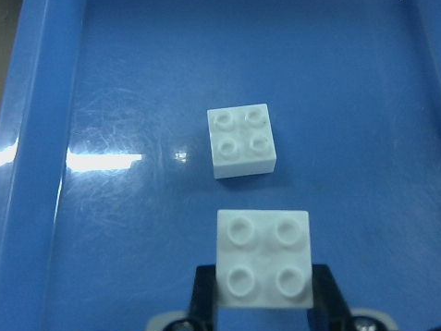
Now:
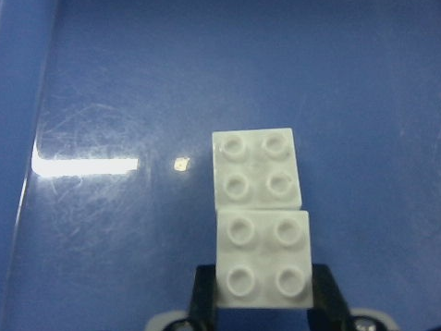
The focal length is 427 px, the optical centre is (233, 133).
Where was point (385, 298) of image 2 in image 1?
[336, 229]
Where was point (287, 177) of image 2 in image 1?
[264, 138]
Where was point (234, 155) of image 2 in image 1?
[225, 125]
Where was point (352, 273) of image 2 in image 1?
[312, 212]
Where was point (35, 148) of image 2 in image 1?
[71, 124]
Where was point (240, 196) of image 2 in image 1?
[231, 154]
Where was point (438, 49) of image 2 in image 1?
[387, 45]
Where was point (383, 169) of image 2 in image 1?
[338, 137]
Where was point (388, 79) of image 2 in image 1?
[346, 68]
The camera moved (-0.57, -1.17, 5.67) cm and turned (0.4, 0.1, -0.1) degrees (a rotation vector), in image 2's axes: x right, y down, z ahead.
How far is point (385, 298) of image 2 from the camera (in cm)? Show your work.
In image 1: (336, 229)
Lens distortion: small
With the camera's turn undone = (336, 229) rotated by (-0.4, -0.1, 0.1) degrees = (335, 232)
Disparity in y = 232 - 298 = -66 px
Pixels from centre = 232 - 133 = 99 px
Depth = (focal length * move down - pixels from centre * move ahead) / disparity = (427 * (-1.17) - 99 * 5.67) / (-66) = (-499.59 - 561.33) / (-66) = -1060.92 / (-66) = 16.1 cm
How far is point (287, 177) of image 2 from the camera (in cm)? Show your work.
In image 1: (264, 138)
Lens distortion: small
With the camera's turn undone = (264, 138) rotated by (-0.4, -0.1, 0.1) degrees = (263, 141)
Disparity in y = 141 - 177 = -36 px
Pixels from centre = 141 - 133 = 8 px
Depth = (focal length * move down - pixels from centre * move ahead) / disparity = (427 * (-1.17) - 8 * 5.67) / (-36) = (-499.59 - 45.36) / (-36) = -544.95 / (-36) = 15.1 cm
